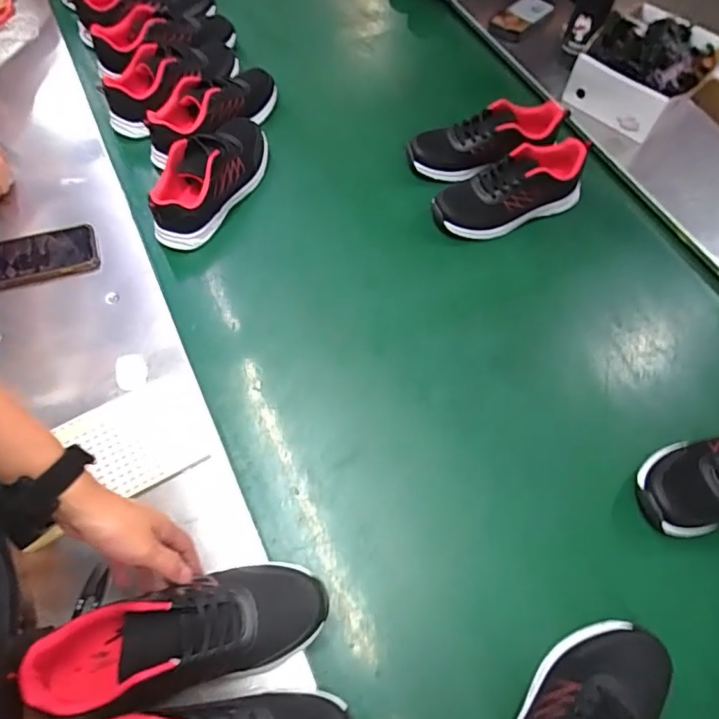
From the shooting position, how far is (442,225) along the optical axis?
2.598 feet

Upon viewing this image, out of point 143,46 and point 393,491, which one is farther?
point 143,46

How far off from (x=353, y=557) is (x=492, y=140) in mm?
684

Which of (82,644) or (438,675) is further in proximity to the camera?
(438,675)

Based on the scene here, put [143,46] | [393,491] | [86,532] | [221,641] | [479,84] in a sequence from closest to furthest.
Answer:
[86,532]
[221,641]
[393,491]
[143,46]
[479,84]

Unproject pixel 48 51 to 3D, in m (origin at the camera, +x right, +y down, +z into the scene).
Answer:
(-0.640, -0.635, 1.029)

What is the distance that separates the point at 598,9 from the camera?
36.19 inches

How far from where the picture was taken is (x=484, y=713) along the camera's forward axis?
518mm

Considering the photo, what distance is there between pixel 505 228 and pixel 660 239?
0.257 m

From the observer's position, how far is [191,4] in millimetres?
975

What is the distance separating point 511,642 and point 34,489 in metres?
0.497

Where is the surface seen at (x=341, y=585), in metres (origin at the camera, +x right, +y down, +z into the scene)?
(-0.021, 0.256, 0.563)

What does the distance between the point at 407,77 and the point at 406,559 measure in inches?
41.96

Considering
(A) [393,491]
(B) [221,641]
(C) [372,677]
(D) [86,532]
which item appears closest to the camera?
(D) [86,532]

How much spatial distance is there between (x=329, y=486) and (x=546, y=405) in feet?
1.011

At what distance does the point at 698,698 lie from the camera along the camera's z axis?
0.520 meters

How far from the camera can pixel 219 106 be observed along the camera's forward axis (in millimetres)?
839

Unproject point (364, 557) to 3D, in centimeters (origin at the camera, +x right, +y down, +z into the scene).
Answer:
(0.6, 23.3, 58.9)

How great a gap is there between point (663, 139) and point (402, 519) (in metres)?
0.791

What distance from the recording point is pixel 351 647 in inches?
21.05

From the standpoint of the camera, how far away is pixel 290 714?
44.2cm

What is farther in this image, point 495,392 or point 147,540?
point 495,392

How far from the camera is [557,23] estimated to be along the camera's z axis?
108.8 centimetres
